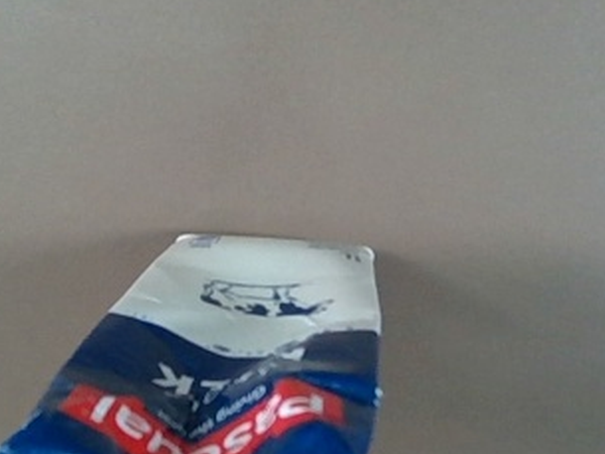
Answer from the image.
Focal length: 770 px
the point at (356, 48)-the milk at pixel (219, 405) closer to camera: The milk at pixel (219, 405).
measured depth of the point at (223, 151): 0.306 m.
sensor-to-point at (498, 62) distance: 0.304 m.
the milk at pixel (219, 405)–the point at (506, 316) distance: 0.206 m.
